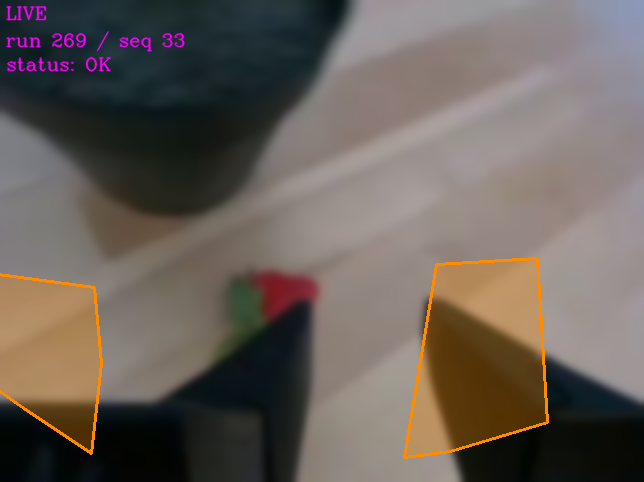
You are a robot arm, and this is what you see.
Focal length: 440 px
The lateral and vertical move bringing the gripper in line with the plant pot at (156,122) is 52 millimeters to the left and 47 millimeters up.
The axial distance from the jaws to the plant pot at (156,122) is 18 millimeters.
